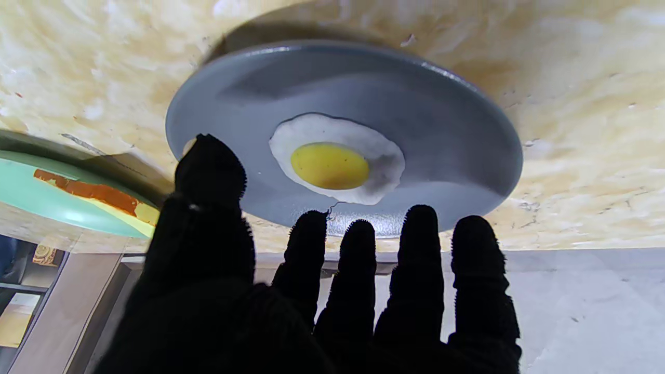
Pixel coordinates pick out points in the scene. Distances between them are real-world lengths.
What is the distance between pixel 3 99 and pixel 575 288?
1.619ft

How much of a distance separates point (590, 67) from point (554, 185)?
3.71 inches

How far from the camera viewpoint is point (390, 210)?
201 millimetres

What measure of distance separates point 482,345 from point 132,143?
0.738 feet

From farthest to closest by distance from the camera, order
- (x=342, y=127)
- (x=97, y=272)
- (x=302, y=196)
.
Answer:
(x=97, y=272) → (x=302, y=196) → (x=342, y=127)

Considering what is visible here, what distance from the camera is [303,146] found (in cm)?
15.5

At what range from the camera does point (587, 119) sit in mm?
126

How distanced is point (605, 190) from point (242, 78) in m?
0.22

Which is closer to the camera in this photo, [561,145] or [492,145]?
[492,145]

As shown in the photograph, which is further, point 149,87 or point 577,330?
point 577,330

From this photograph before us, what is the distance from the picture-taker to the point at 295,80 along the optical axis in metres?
0.11

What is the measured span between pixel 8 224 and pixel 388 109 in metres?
0.70

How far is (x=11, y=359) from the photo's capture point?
1.803 feet

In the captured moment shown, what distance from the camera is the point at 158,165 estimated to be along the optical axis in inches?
8.47

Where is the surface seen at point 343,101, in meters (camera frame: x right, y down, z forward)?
(0.006, -0.039, 0.123)

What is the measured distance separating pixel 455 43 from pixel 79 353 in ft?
2.29

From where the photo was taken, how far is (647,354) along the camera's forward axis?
0.822 feet

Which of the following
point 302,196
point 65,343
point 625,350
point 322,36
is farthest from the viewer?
point 65,343

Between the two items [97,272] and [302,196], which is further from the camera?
[97,272]

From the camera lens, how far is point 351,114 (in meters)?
0.13

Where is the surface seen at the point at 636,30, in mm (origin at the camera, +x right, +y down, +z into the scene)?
(100, -52, 90)

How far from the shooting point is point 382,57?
3.49 inches

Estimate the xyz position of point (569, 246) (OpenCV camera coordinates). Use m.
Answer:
(0.224, 0.051, 0.262)
